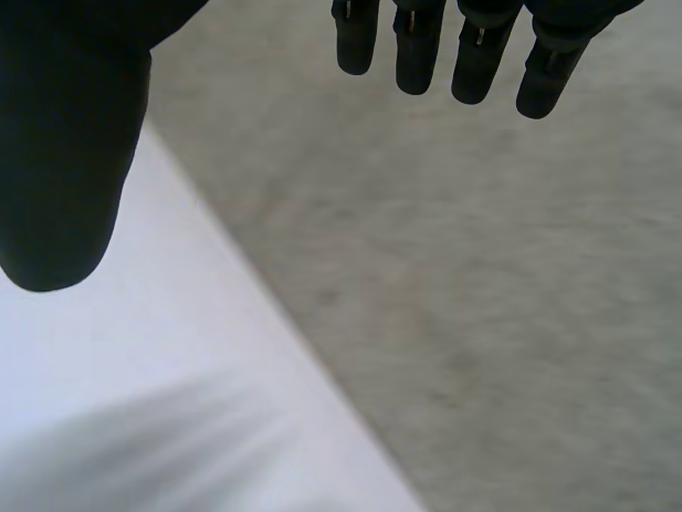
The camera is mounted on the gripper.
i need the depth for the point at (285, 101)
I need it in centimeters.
I'd estimate 68.2 centimeters.
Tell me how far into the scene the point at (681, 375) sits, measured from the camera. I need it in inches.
Looks like 19.9 inches.
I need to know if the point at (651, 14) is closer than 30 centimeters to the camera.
No
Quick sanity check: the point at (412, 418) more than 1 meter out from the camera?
No
